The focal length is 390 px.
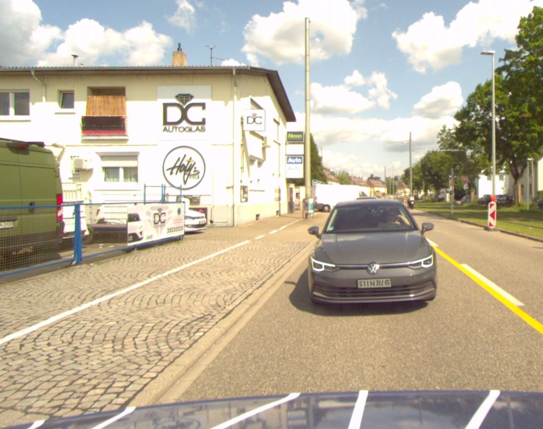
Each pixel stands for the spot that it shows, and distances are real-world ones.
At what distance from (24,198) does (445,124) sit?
54.0m

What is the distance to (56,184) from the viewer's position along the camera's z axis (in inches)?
387

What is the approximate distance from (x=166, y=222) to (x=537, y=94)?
2203 centimetres

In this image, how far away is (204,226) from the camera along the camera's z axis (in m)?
16.2

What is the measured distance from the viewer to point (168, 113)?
19.3 metres

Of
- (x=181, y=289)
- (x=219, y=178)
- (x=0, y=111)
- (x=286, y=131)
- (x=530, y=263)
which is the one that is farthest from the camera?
(x=286, y=131)

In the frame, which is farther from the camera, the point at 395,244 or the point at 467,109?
the point at 467,109

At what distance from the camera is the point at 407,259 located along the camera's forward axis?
187 inches

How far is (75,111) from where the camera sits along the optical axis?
20.3 m

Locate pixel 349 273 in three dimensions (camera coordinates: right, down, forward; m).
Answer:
(1.00, 0.73, 4.74)

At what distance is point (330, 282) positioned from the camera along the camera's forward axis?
4854mm

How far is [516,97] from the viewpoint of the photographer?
21.6 metres

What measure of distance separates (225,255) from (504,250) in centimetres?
780

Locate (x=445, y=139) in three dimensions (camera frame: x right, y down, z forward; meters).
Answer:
(24.69, -10.62, 50.33)

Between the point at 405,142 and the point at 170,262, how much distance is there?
45.5 metres

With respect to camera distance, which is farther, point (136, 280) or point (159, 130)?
point (159, 130)

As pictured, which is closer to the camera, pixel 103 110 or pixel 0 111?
pixel 103 110

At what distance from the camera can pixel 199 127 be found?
18996 mm

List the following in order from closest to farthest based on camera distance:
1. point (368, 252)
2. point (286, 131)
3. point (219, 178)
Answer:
point (368, 252) < point (219, 178) < point (286, 131)

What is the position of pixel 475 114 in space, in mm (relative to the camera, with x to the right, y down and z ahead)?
(19873, -9729, 33940)

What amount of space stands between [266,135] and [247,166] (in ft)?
13.2

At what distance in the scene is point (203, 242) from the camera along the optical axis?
13.9m

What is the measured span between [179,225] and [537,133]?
109ft
